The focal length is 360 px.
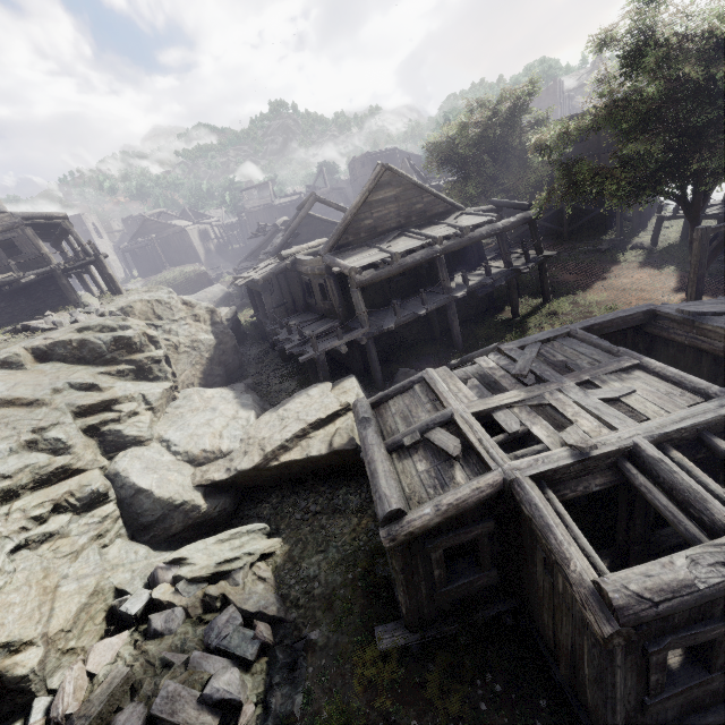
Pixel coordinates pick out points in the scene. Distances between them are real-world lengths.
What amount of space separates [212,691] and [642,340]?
547 inches

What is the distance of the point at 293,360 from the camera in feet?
69.5

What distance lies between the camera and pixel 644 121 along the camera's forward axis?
13.1 m

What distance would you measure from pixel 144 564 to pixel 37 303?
19710mm

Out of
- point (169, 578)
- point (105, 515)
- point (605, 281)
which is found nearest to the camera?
point (169, 578)

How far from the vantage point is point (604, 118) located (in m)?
15.4

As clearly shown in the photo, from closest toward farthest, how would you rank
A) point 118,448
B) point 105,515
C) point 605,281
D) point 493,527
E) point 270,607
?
1. point 493,527
2. point 270,607
3. point 105,515
4. point 118,448
5. point 605,281

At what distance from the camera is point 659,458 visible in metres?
5.95

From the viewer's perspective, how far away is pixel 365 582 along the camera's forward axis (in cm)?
857

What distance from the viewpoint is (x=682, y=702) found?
5086mm

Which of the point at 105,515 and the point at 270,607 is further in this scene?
the point at 105,515

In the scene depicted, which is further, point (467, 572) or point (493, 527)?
point (467, 572)

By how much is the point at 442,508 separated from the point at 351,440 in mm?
4733

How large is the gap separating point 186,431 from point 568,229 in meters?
31.8

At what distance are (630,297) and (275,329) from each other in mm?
18712

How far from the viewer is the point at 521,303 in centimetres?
2120

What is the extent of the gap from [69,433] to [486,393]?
11.3 metres

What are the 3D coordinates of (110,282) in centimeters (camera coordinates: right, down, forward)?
(-1494, -473, 2148)

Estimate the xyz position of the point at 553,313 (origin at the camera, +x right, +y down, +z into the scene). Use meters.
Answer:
(10.12, -2.61, 19.22)

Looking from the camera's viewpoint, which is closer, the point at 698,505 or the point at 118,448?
the point at 698,505

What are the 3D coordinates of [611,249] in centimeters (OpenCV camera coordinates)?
(1646, -746, 2400)

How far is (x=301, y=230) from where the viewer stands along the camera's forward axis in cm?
2958

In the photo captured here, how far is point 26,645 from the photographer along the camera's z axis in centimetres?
689
